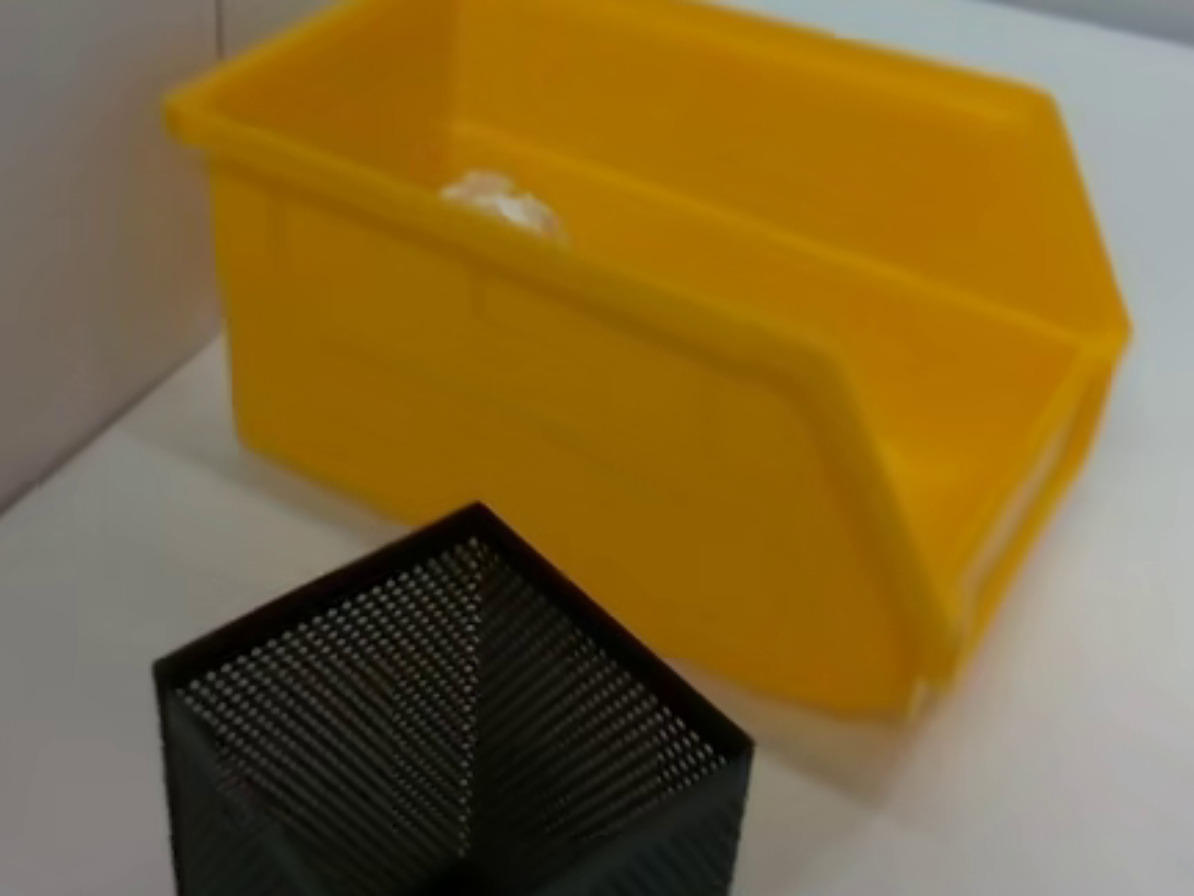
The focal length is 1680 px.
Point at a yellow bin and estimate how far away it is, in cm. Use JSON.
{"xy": [789, 399], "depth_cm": 35.6}
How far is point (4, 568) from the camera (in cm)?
45.8
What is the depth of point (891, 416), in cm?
48.3
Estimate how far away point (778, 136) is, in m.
0.474
